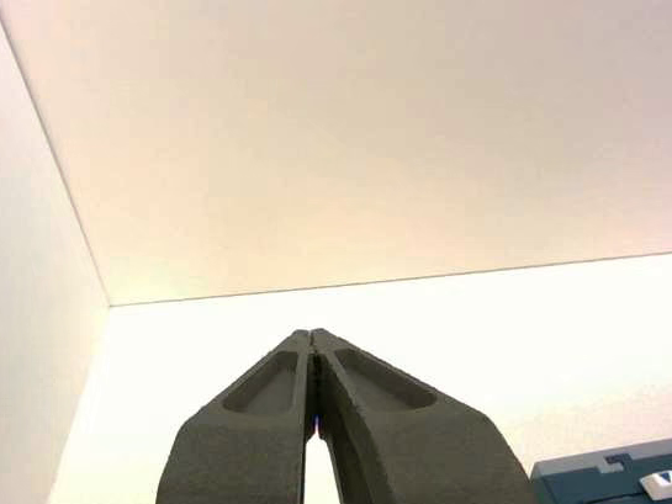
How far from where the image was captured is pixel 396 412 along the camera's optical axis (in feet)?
0.29

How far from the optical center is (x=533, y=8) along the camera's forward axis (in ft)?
1.59

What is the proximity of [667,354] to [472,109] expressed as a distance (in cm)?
30.1

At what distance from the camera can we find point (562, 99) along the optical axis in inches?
21.11

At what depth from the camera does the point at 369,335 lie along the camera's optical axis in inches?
22.76

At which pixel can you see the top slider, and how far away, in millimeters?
(663,487), 342 millimeters

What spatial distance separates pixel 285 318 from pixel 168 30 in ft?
1.05

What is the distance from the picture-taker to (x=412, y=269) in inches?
25.14

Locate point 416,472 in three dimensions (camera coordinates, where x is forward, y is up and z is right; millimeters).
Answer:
(73, -30, 11)

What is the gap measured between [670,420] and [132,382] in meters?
0.50

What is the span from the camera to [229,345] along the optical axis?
57.2 cm

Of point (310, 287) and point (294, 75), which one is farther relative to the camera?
point (310, 287)

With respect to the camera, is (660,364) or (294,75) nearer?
(294,75)

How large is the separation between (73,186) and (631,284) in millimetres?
612

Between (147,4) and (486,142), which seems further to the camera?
(486,142)

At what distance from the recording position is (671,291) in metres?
0.61

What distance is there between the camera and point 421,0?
47.1 cm

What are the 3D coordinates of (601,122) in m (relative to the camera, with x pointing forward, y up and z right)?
(0.555, 0.127, 0.258)
